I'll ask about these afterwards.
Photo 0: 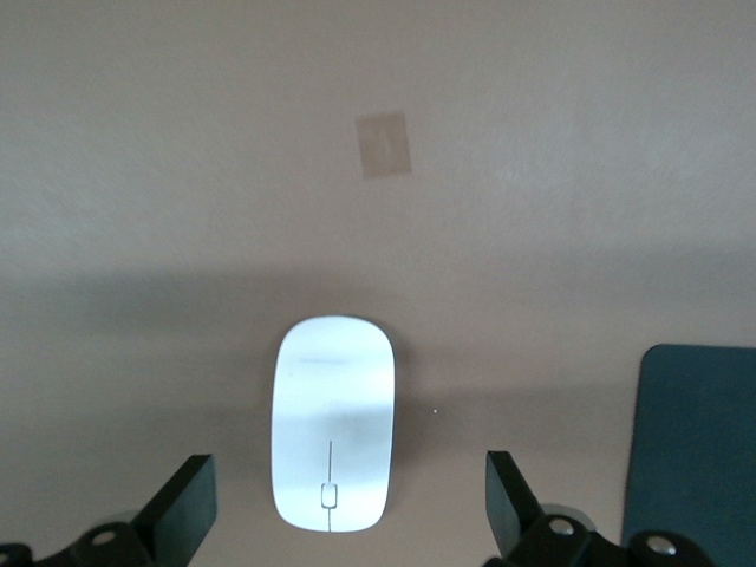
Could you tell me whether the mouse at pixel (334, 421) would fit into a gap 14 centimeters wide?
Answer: yep
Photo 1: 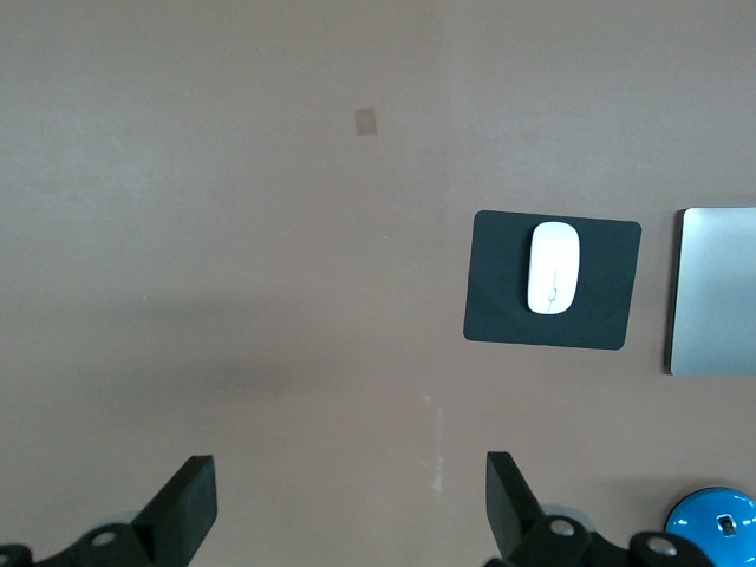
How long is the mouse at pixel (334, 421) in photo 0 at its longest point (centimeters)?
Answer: My estimate is 11.1 centimeters.
